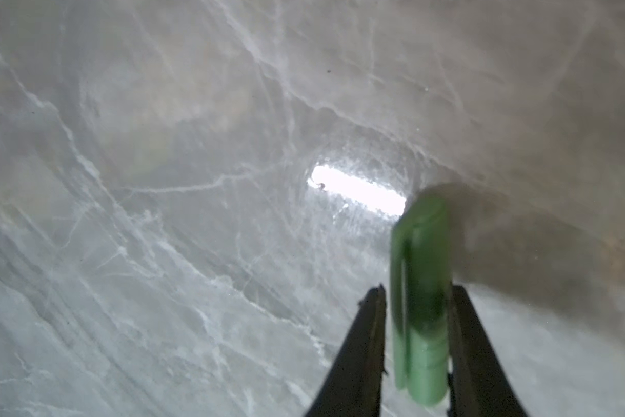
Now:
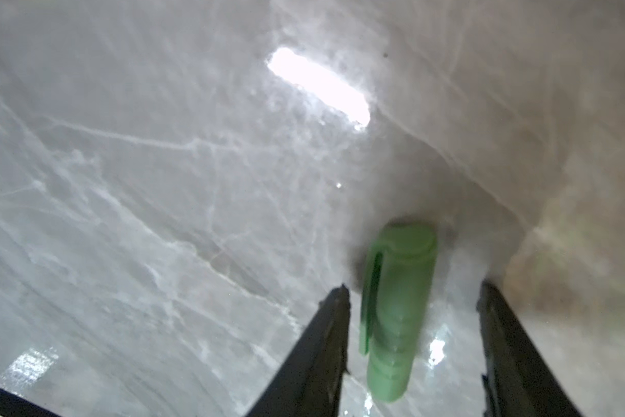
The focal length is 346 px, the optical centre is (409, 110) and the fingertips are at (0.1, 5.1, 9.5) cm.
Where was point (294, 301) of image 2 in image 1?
[312, 317]
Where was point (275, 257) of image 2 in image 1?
[290, 271]
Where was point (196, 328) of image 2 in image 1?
[240, 374]
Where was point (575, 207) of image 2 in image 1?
[497, 150]
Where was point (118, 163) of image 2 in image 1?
[173, 213]
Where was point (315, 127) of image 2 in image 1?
[296, 140]
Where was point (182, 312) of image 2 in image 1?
[227, 357]
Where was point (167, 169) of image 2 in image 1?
[205, 208]
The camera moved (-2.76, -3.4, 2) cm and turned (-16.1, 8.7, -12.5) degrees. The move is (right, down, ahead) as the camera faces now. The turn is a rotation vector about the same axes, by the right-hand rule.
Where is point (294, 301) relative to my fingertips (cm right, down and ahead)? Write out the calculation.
Match in image 1: (312, 317)
Lens distortion: small
Without the rotation = (312, 317) rotated by (16.1, -8.7, 12.5) degrees = (236, 181)
Shift in y = 181 - 301 = -120 px
Pixels from centre = 181 - 110 = 71 px
Depth = (focal length · move down - pixels from centre · move ahead) / shift = (346 · (-3.4) - 71 · 2) / (-120) = (-1176.4 - 142) / (-120) = -1318.4 / (-120) = 11.0 cm
Right of the camera ≈ -3.7 cm
Down from the camera ≈ 5.7 cm
From the fingertips = (right, down, depth) - fingertips = (-3.7, 5.7, 11.0) - (0.1, 5.1, 9.5) = (-3.8, 0.6, 1.5) cm
Between the fingers? maybe
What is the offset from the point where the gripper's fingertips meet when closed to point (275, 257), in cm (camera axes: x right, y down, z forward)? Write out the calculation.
Match in image 1: (290, 271)
Lens distortion: small
Without the rotation = (290, 271) rotated by (16.1, -8.7, 12.5) degrees = (217, 137)
Shift in y = 137 - 257 = -120 px
Pixels from centre = 137 - 110 = 27 px
Depth = (focal length · move down - pixels from centre · move ahead) / shift = (346 · (-3.4) - 27 · 2) / (-120) = (-1176.4 - 54) / (-120) = -1230.4 / (-120) = 10.3 cm
Right of the camera ≈ -4.0 cm
Down from the camera ≈ 4.0 cm
From the fingertips = (right, down, depth) - fingertips = (-4.0, 4.0, 10.3) - (0.1, 5.1, 9.5) = (-4.1, -1.1, 0.8) cm
Between the fingers? maybe
